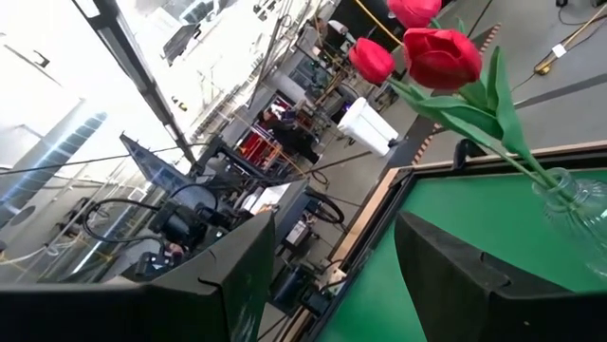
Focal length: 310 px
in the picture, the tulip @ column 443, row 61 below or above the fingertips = Above.
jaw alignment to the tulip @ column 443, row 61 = Right by 56 mm and up by 54 mm.
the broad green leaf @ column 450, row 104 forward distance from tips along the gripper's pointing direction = 94 mm.
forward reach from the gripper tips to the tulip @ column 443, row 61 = 64 mm.
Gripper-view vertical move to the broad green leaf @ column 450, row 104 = Up.
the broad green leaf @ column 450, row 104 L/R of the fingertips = Right.
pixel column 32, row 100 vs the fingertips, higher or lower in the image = Higher.
